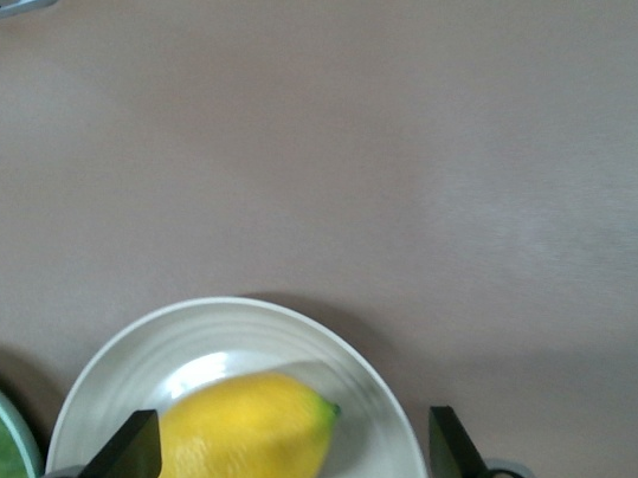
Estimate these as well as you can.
fingertip-to-lemon lateral offset (inches; positive means right) ... -0.9
wrist frame vert delta from the gripper's centerline to the lemon (inches; count down as positive) ... +1.0
the lemon distance along gripper axis (inches) ... 1.1
